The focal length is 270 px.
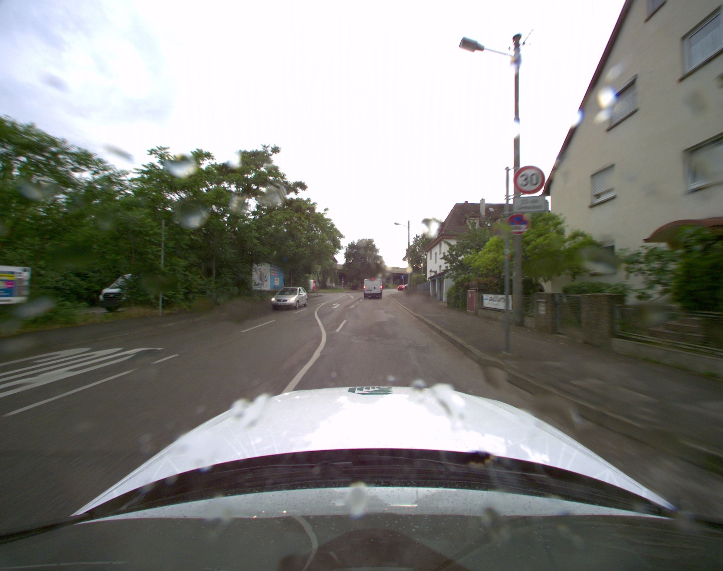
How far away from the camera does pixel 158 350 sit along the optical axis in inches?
255

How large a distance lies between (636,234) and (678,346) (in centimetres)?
618

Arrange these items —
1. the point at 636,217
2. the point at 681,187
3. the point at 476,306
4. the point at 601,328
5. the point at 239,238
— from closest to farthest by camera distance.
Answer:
1. the point at 601,328
2. the point at 681,187
3. the point at 636,217
4. the point at 476,306
5. the point at 239,238

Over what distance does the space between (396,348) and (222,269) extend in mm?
14617

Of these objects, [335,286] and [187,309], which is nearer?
[187,309]

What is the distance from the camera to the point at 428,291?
31.9m

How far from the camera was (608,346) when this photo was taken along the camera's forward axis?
5772mm

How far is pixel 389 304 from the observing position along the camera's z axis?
2091 cm

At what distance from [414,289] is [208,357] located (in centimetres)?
2992

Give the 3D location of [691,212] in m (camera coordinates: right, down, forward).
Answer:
(8.95, -1.93, 7.44)

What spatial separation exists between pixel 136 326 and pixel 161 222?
538 cm

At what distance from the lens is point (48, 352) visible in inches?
243

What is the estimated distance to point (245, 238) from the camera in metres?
15.3

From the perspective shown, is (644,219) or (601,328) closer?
(601,328)

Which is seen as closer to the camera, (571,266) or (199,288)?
(571,266)

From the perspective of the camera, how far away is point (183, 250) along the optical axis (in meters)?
14.4

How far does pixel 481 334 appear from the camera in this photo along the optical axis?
23.8ft

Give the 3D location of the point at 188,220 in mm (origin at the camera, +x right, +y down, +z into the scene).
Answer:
(-7998, -2785, 12138)

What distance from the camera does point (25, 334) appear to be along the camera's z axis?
7.13m

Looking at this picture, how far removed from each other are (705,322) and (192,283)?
17.4 m

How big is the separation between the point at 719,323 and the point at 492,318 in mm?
6979

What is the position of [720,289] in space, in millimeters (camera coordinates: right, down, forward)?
(5220, 77, 3991)

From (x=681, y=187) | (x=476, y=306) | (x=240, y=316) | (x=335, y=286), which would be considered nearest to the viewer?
(x=681, y=187)
